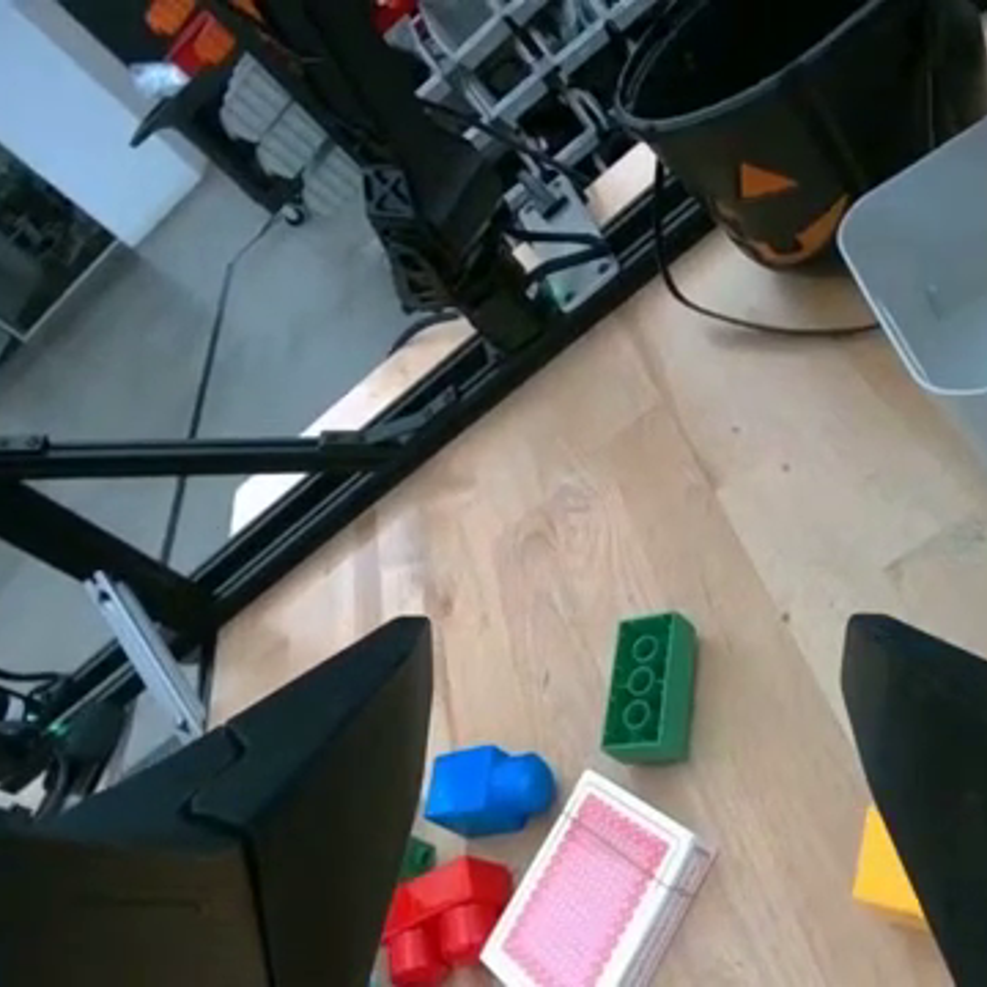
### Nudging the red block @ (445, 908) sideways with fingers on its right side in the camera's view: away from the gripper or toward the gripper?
away from the gripper

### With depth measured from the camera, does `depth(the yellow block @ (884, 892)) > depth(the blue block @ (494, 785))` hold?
no

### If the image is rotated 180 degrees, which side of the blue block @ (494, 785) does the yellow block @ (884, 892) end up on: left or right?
left

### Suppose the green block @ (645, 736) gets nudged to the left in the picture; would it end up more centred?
yes

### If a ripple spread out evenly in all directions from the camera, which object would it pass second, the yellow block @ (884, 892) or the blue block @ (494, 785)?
the blue block

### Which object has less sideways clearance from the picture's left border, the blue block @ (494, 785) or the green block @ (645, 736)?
the blue block

